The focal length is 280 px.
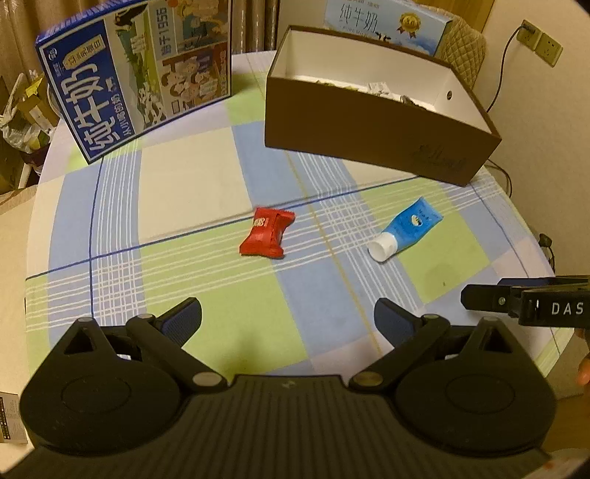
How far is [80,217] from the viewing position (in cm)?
30.2

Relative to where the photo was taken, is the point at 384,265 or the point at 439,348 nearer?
the point at 439,348

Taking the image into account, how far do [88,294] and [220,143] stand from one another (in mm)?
279

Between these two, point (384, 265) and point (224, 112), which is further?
point (224, 112)

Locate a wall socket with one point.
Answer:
[535,38]

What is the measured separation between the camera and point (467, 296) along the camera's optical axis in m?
0.177

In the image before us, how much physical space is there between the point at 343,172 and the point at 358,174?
0.023 metres

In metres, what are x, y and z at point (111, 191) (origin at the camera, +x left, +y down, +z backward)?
(0.250, -0.061, -0.328)

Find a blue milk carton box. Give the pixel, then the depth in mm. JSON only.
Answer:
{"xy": [136, 74], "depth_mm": 294}

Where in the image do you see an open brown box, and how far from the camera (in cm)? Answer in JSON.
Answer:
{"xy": [372, 129], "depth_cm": 33.3}

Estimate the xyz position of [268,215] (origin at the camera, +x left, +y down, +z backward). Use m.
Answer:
(0.024, -0.021, -0.315)

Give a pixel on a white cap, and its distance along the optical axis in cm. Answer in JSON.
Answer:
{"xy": [383, 247], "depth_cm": 29.3}

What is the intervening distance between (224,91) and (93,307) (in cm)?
39.7

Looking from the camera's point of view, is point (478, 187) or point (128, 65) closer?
point (128, 65)

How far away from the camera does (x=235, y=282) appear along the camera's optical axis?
0.943 ft

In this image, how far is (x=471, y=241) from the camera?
342 millimetres

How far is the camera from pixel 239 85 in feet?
1.557

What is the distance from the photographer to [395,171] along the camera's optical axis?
0.395 metres

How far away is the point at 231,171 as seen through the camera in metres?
0.362

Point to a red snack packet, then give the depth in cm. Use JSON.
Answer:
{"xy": [267, 234], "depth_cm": 29.5}

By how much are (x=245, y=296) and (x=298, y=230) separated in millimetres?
100

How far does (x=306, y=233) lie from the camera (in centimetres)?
32.6
